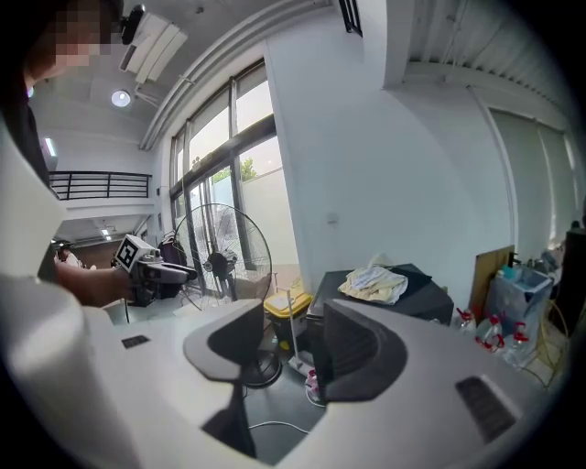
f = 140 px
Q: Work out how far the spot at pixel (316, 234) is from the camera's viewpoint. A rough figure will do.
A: 4 ft
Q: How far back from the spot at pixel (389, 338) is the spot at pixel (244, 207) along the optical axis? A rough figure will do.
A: 6 ft
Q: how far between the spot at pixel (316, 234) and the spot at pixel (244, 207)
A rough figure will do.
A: 4 ft
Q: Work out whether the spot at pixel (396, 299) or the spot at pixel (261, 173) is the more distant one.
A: The spot at pixel (261, 173)
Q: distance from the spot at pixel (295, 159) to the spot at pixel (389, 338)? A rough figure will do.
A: 5 ft
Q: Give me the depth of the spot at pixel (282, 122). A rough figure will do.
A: 4 ft
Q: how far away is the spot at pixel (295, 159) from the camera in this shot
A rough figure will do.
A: 4 ft
